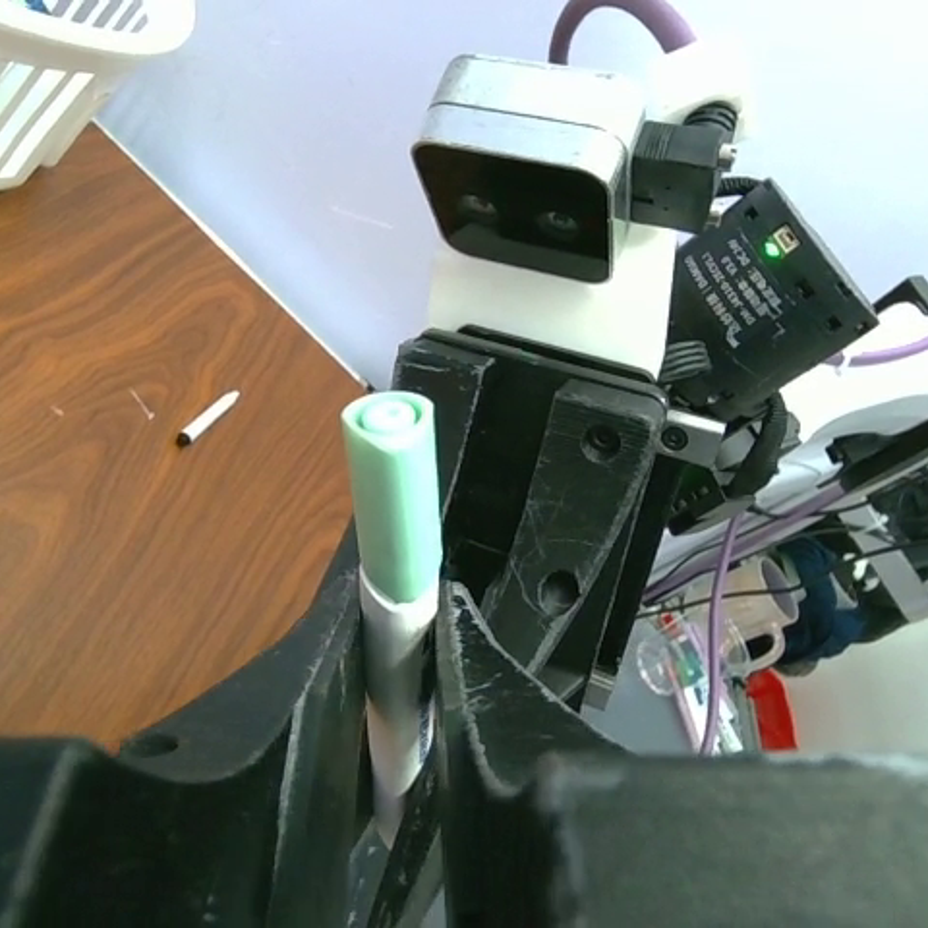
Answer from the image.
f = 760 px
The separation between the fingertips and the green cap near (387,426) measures 6cm.
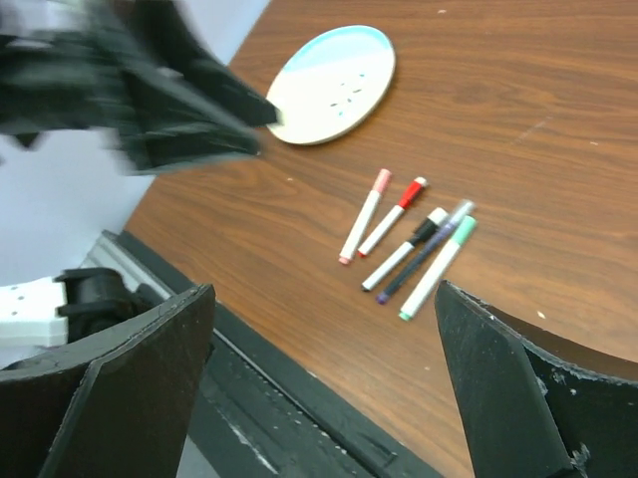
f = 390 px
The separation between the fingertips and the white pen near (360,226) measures 31cm.
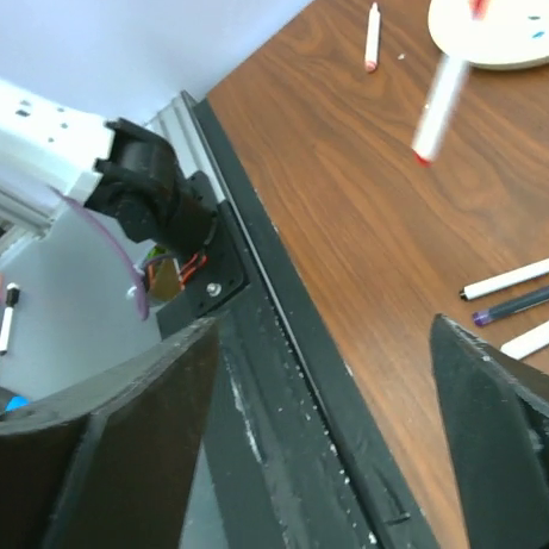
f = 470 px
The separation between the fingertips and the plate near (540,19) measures 42cm.
